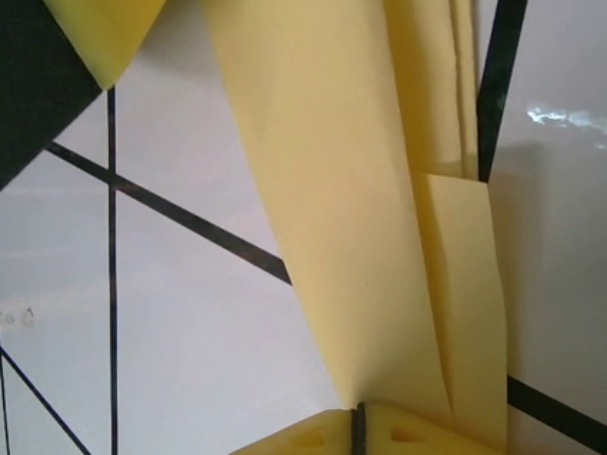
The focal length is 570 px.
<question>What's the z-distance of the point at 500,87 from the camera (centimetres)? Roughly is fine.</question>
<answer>about 7 cm</answer>
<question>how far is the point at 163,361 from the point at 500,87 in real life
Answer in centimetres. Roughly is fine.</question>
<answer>about 11 cm</answer>
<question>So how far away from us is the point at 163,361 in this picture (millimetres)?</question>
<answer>about 144 mm</answer>
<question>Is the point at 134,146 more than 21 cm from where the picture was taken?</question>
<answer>no</answer>
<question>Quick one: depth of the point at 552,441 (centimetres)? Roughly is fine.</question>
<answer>about 7 cm</answer>
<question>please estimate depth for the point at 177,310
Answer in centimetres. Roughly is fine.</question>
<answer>about 13 cm</answer>
